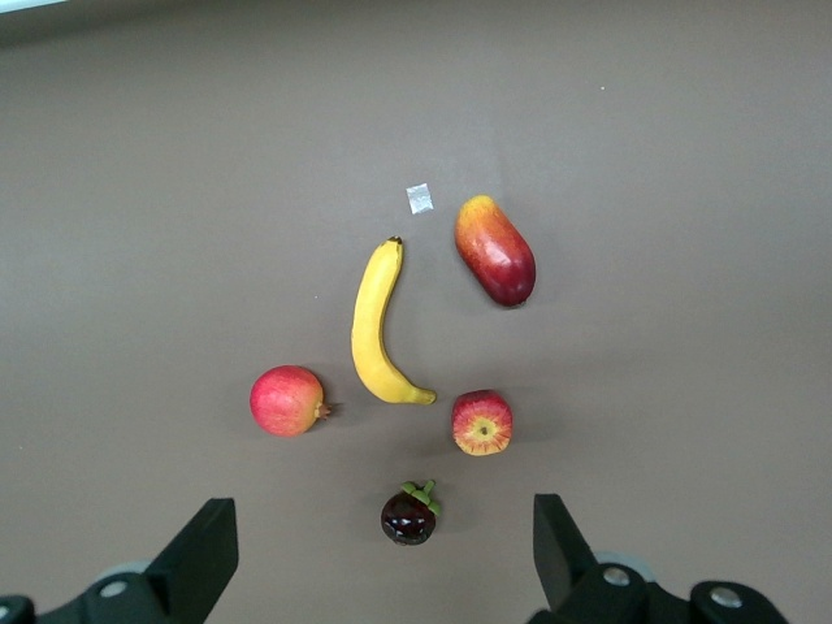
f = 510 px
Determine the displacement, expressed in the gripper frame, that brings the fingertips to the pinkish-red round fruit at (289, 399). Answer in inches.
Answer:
5 left, then 2 down, then 14 forward
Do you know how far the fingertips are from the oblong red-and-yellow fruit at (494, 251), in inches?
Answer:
15
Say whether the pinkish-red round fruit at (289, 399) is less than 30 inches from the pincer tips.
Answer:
yep
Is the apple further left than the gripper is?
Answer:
nope
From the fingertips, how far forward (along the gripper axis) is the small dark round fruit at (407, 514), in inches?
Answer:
14
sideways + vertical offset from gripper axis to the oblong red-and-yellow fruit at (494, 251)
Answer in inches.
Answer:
3 right, then 4 up
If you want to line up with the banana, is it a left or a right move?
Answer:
left
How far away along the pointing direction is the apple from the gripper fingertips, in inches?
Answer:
14
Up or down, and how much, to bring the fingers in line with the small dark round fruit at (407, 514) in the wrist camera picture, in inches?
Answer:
7 down
